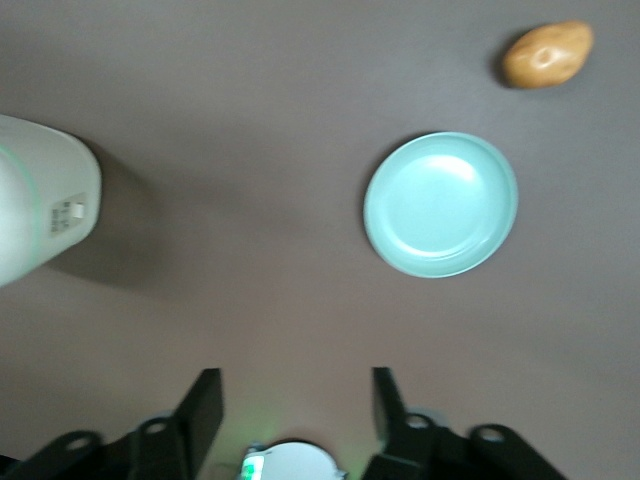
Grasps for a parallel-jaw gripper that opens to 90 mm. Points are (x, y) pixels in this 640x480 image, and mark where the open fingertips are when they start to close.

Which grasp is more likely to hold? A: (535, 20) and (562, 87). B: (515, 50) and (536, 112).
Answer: A

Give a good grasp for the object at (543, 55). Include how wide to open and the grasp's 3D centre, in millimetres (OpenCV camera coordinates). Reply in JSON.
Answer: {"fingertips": [[542, 17], [542, 96]], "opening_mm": 87, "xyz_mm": [257, -215, 449]}

